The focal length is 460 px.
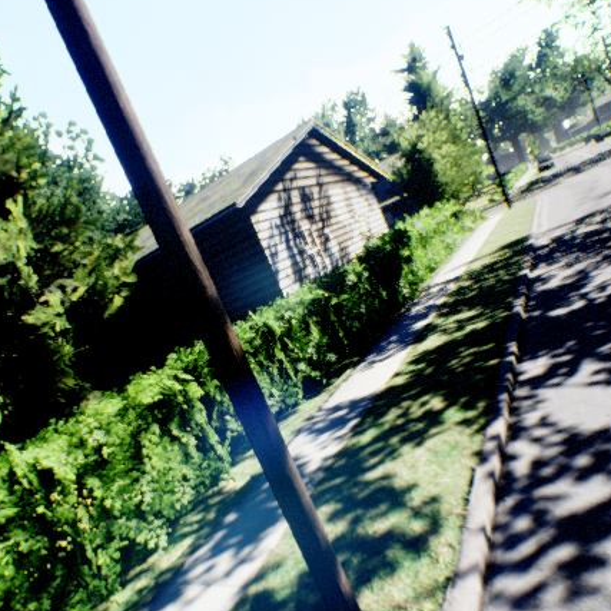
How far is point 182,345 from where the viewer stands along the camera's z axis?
1434 cm

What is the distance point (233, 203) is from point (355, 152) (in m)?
9.52

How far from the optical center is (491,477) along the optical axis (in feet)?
14.6

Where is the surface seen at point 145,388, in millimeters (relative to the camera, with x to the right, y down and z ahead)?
(-2198, 1137, 5988)

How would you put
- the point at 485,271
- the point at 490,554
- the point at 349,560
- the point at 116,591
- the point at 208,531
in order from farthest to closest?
1. the point at 485,271
2. the point at 208,531
3. the point at 116,591
4. the point at 349,560
5. the point at 490,554

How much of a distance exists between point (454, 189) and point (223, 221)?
54.5ft

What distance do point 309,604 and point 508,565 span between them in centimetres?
160

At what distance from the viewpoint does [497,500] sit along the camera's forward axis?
4.29 m

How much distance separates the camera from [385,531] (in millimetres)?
4224

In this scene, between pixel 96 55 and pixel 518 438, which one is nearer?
pixel 96 55

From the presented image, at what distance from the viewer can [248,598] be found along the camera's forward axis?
3.97m

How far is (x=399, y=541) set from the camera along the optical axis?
4.02 meters

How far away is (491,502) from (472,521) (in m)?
0.35

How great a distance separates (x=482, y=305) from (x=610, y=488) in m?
7.25

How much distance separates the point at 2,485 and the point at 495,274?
12904mm

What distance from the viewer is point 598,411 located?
5.12 metres

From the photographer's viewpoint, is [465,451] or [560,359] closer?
[465,451]

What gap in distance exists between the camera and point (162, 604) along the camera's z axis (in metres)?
4.35

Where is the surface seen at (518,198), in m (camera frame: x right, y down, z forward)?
(16.93, -8.44, 39.52)

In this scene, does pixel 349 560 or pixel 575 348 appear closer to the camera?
pixel 349 560

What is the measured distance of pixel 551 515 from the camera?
3.85m

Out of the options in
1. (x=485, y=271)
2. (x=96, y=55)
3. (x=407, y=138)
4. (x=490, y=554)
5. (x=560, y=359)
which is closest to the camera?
(x=96, y=55)

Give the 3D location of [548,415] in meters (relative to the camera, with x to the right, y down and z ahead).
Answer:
(2.75, 1.28, 5.41)
